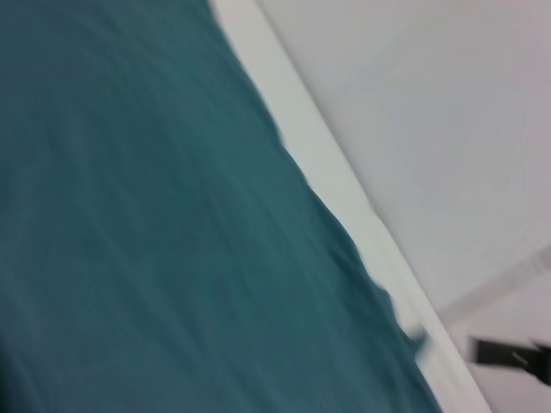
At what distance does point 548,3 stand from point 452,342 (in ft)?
1.525

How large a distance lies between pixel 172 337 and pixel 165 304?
0.069 ft

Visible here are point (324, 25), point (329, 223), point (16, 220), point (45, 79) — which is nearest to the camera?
point (16, 220)

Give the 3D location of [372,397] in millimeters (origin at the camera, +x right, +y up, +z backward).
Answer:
(79, -156, -485)

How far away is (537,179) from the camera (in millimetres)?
796

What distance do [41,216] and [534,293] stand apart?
0.679 m

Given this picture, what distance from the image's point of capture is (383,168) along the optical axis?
2.963 ft

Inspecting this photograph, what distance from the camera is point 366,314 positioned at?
0.576m

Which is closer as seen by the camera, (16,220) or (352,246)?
(16,220)

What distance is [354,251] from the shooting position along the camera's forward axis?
650 mm

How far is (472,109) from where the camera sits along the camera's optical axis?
841mm

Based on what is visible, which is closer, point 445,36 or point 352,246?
point 352,246

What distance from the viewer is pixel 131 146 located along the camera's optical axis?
41.7 cm

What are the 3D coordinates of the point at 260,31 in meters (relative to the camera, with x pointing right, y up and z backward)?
(-0.026, 0.297, -1.006)

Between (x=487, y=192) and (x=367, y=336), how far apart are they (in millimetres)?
374

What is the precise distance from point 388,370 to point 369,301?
79 millimetres

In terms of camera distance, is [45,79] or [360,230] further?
[360,230]

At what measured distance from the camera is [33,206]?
0.978 feet

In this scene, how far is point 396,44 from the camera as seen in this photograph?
902mm

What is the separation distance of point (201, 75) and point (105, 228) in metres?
0.331

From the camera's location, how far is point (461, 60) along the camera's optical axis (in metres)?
0.852

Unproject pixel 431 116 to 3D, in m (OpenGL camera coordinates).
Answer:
(0.226, 0.131, -0.871)

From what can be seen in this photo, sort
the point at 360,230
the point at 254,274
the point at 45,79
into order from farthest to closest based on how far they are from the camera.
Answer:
the point at 360,230 → the point at 254,274 → the point at 45,79
